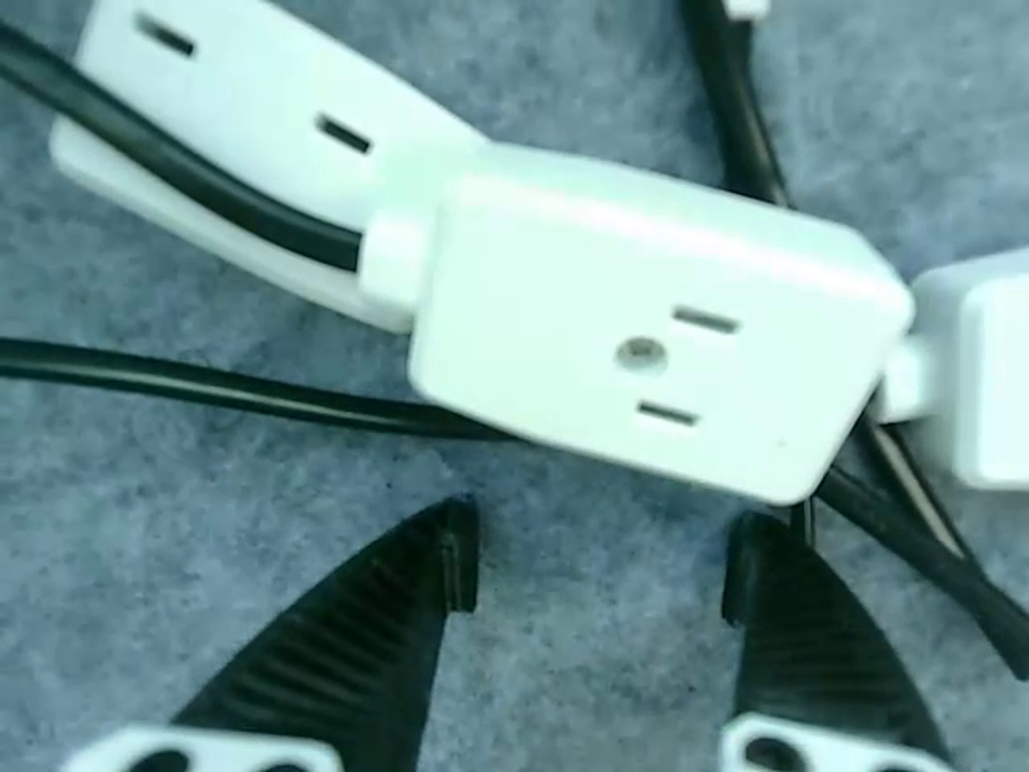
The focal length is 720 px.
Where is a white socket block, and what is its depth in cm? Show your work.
Location: (643, 348)
Edge pixels: (611, 461), (685, 183)
Span in the image = √((685 − 611)² + (461 − 183)²) = 288 px
True span ≈ 3.9 cm
Distance from the camera = focal length × true span / span in the image = 720 × 3.9 / 288 = 9.8 cm
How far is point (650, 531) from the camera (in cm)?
13.4
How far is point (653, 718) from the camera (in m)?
0.143
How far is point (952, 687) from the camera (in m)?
0.135
